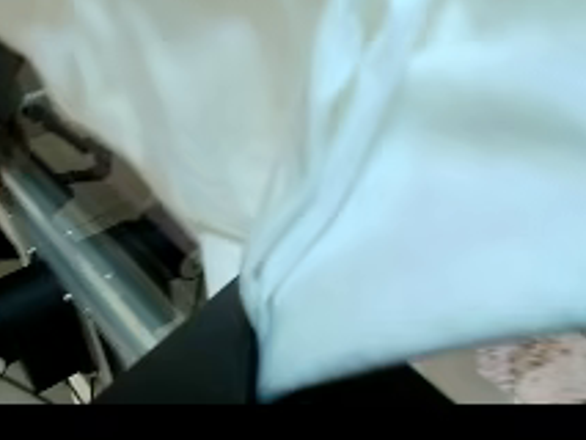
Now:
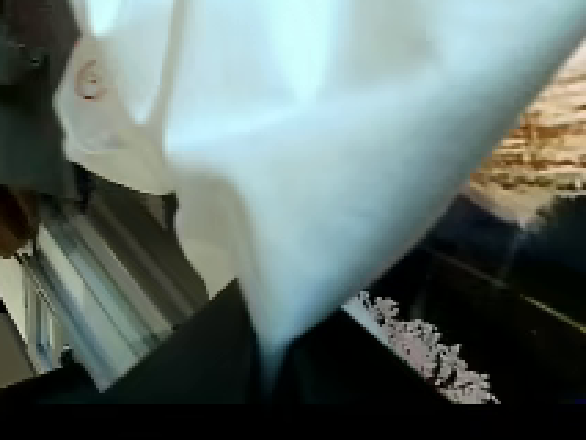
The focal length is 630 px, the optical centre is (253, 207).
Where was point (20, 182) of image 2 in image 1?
out of view
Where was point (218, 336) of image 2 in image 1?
on the gripper
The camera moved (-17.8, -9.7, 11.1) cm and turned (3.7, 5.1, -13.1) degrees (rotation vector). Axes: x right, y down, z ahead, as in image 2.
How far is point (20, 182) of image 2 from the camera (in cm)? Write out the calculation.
Match in image 1: out of view, so can't triangulate
Depth: about 56.3 cm
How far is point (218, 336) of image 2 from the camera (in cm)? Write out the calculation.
Match in image 1: it moves with the camera, so can't triangulate
Depth: about 12.2 cm
